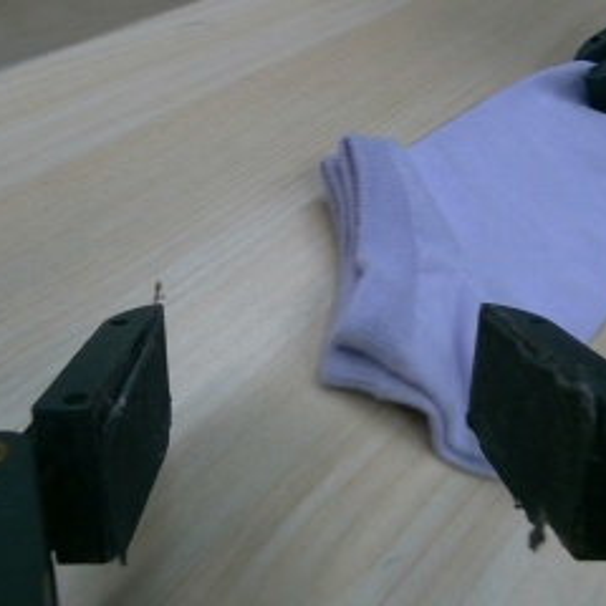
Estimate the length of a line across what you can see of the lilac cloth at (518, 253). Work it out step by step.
Actual size ≈ 8.9 cm
Opposite edges: (378, 140), (602, 321)
Apparent size = √((602 − 378)² + (321 − 140)²) = 288 px
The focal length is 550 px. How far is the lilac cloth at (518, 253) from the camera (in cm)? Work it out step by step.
Distance = focal length × actual size / apparent size = 550 × 8.9 / 288 = 17.0 cm
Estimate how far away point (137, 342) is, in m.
0.08
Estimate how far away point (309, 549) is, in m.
0.12
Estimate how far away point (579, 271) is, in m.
0.18
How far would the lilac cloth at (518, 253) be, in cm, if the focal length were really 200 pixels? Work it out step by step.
Distance = focal length × actual size / apparent size = 200 × 8.9 / 288 = 6.2 cm
